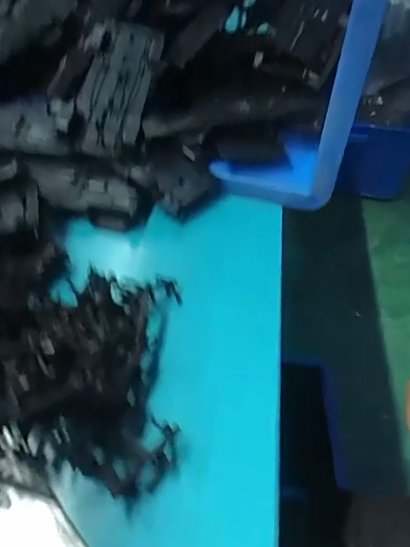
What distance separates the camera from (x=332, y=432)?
1.149 meters

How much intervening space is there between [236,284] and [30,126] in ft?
0.921

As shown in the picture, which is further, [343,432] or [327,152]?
[343,432]

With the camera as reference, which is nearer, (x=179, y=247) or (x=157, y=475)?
(x=157, y=475)

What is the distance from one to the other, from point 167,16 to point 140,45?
98 millimetres

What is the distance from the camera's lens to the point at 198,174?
1.478 ft

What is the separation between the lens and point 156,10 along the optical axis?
59.2 centimetres

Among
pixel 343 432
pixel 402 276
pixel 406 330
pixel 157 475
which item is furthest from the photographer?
pixel 402 276

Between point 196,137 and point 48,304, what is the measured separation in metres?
0.237

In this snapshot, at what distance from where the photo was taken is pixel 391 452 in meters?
1.109

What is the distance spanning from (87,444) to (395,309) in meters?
1.276

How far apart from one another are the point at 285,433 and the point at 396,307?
551 mm

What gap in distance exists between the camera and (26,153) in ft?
1.528

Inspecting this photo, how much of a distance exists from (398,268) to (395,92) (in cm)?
62.3

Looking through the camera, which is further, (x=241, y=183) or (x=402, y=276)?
(x=402, y=276)

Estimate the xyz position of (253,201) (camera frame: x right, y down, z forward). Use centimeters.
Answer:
(5.0, -7.5, 45.9)

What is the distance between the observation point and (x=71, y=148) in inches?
17.89

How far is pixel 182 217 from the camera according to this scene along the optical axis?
0.438 meters

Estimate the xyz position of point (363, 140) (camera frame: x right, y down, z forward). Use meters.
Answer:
(0.563, -0.475, 1.562)

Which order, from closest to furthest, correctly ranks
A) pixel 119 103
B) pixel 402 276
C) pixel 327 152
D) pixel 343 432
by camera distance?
1. pixel 327 152
2. pixel 119 103
3. pixel 343 432
4. pixel 402 276

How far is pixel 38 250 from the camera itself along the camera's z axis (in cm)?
35.6

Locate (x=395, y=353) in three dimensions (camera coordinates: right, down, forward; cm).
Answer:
(56.1, 23.4, 129.9)

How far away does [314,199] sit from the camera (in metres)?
0.445
